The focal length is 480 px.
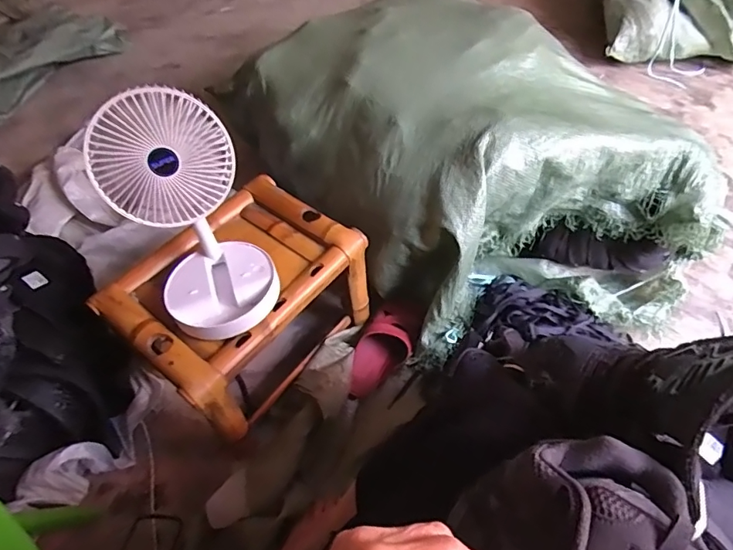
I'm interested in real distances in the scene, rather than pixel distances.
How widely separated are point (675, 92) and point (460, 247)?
4.201 feet

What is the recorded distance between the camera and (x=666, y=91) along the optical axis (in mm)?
1547

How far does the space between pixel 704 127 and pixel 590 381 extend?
51.62 inches

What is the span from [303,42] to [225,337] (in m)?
0.733

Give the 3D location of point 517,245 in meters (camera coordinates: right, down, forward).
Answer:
(0.293, -0.058, 0.935)

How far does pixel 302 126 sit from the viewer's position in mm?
966

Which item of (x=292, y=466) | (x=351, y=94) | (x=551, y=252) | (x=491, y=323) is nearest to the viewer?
(x=292, y=466)

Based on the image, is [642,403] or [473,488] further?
[642,403]

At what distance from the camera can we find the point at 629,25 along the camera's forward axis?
1.500 metres

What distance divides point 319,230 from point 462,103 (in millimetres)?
327

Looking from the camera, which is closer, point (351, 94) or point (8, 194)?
point (351, 94)

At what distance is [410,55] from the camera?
0.898m

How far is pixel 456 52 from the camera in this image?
2.944 feet

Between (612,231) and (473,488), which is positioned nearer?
(473,488)

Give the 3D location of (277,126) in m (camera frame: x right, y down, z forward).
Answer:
(-0.184, -0.308, 0.994)

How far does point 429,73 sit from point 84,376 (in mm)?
786

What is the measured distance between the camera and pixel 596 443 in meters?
0.309

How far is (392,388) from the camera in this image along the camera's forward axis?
86.8 centimetres

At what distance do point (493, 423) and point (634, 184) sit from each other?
25.71 inches

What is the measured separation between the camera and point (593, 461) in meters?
0.308

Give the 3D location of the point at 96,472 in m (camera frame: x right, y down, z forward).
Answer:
(-0.444, 0.325, 0.791)

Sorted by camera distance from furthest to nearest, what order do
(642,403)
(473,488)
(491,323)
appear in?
(491,323)
(642,403)
(473,488)

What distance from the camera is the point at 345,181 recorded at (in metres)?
0.904
